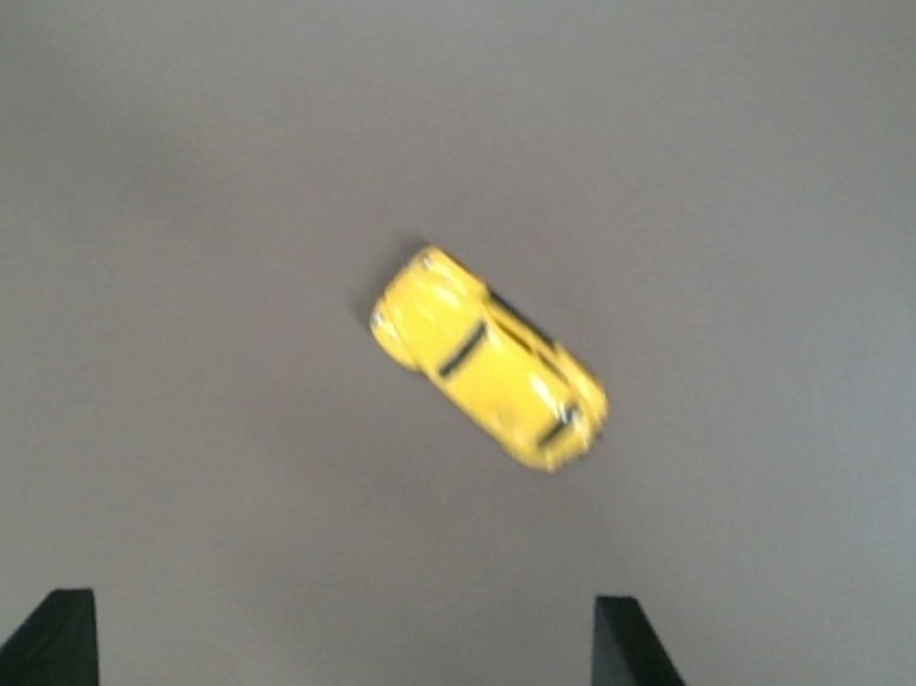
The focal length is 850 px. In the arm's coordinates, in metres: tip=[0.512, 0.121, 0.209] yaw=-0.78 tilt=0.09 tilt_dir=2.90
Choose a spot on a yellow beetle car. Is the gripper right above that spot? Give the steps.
Yellow beetle car: pixel (438, 322)
Where the gripper would land: (413, 365)
Offset right in the image ~ 0.011 m
Offset up in the image ~ 0.024 m
Image right, in the arm's axes = (cos(yaw), sin(yaw)) = (cos(-0.78), sin(-0.78)) = (0.711, -0.703)
Image up, in the arm's axes = (-sin(yaw), cos(yaw)) = (0.703, 0.711)
Move = offset right * image right + offset up * image up = 0.011 * (0.711, -0.703) + 0.024 * (0.703, 0.711) = (0.025, 0.009) m
Target = tip + move = (0.512, 0.121) + (0.025, 0.009) = (0.537, 0.130) m
Length of the move = sqrt(0.025**2 + 0.009**2) = 0.027 m
Lined up (within 0.02 m)? 0.027 >= 0.02, so no
